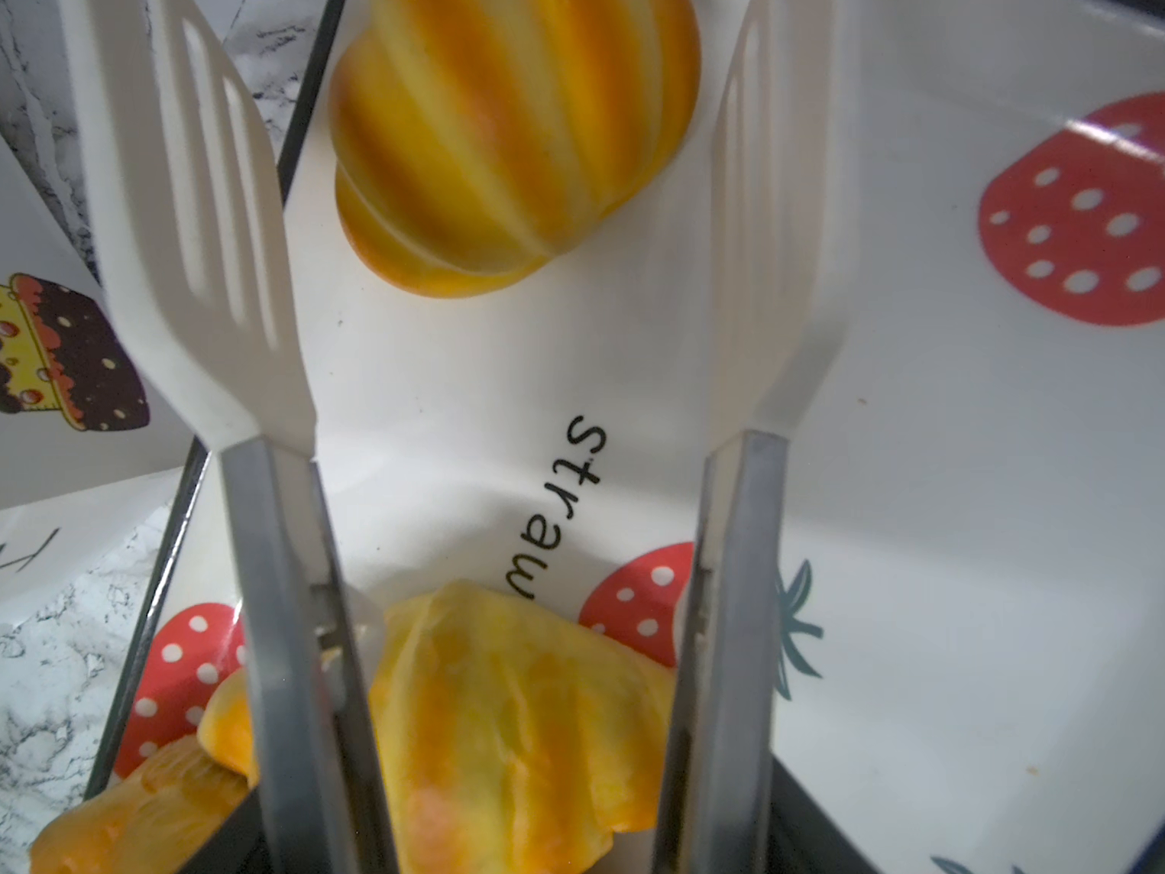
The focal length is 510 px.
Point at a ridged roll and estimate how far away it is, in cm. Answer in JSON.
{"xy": [512, 135], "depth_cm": 9.7}
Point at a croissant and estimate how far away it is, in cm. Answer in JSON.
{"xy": [503, 746], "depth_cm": 11.3}
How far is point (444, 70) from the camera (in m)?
0.093
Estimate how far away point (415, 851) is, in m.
0.111
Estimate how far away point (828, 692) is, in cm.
14.0
